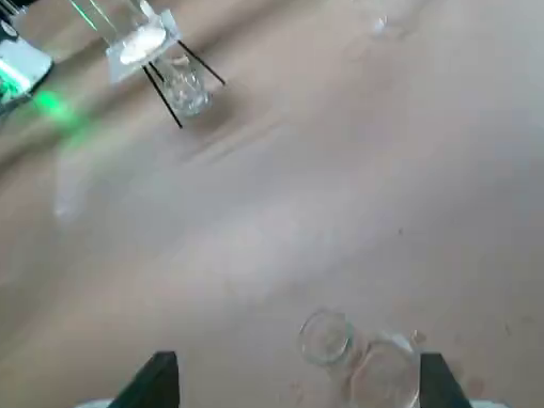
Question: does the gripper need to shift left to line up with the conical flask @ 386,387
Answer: nope

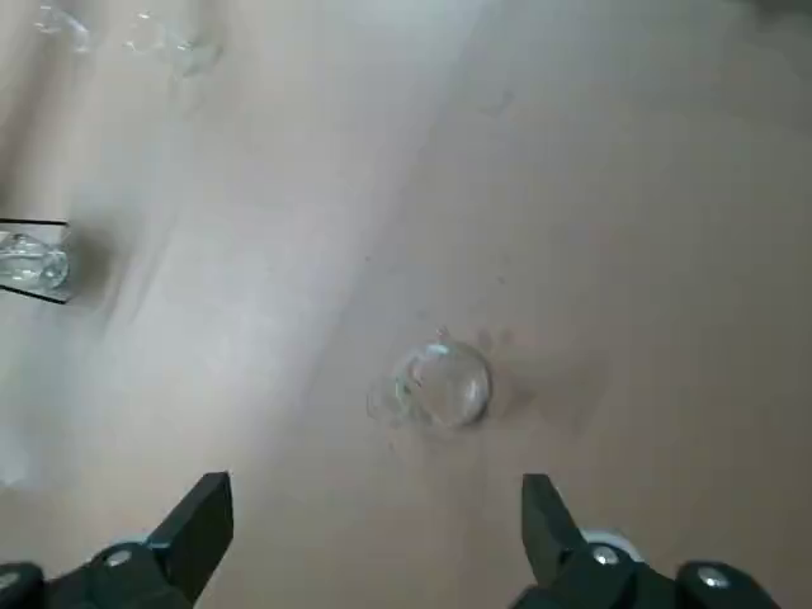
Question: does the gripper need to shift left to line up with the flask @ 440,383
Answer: nope

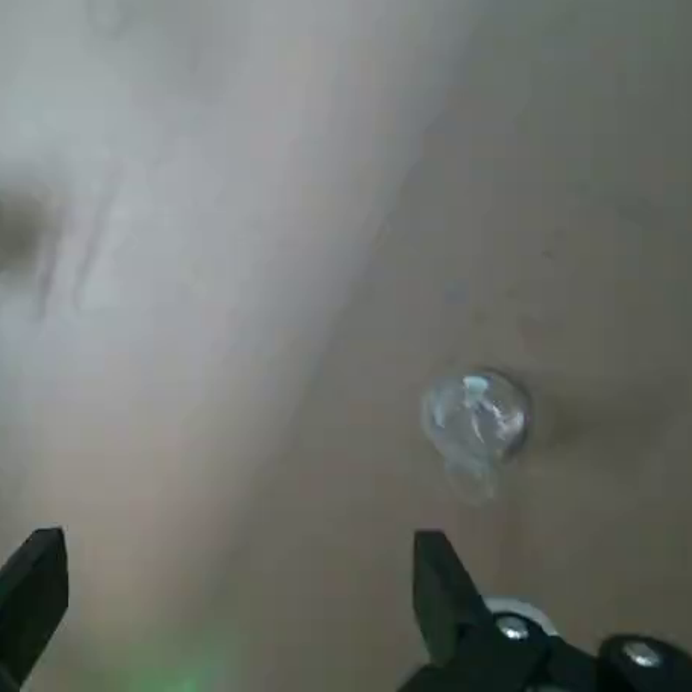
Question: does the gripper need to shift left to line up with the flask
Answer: nope

